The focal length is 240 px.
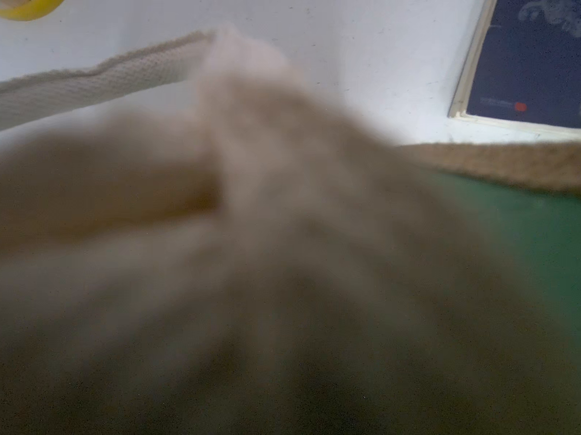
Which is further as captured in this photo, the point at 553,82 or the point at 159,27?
the point at 159,27

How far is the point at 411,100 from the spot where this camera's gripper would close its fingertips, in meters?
0.210

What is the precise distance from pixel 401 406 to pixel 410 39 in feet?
0.756

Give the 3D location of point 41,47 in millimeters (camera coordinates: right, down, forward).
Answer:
(-239, -152, 220)

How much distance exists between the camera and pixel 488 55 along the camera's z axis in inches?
7.19

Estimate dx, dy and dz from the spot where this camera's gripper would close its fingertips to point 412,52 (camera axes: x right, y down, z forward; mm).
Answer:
(102, -174, 104)

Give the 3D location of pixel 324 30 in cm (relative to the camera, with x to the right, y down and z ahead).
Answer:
(2.7, -14.3, 20.0)

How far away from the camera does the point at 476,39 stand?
0.619ft

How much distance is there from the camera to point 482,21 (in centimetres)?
18.7

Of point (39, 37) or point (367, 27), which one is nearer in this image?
point (367, 27)

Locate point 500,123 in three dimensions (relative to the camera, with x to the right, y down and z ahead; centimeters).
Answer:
(15.8, -6.6, 19.1)

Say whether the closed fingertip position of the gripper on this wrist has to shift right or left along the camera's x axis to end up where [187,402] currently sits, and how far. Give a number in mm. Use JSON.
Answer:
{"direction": "left", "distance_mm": 30}

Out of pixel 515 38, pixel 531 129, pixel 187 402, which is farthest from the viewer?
pixel 531 129

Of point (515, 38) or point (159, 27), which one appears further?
point (159, 27)

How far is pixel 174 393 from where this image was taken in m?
0.079

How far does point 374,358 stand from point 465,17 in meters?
0.240

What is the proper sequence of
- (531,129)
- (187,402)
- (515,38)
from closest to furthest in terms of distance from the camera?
(187,402) → (515,38) → (531,129)

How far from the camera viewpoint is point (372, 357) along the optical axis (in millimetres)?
88

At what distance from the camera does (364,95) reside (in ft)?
0.693

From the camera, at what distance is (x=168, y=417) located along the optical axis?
0.257 ft

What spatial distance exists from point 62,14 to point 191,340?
30.1 cm

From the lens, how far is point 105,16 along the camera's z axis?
0.688 feet

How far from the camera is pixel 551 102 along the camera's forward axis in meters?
0.184

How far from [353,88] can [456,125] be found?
9.1cm

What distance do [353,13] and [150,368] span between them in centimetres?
25.2

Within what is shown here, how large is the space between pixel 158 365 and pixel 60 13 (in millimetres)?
304
